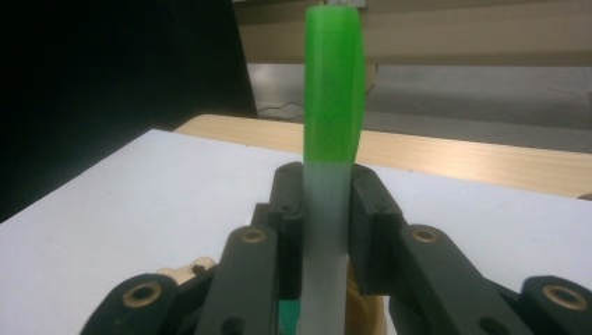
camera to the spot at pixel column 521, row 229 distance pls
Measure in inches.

8.5 in

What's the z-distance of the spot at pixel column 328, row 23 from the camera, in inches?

2.9 in

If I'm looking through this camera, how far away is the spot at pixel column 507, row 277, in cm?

19.0 cm

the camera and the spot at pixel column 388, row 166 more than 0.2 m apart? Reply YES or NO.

YES

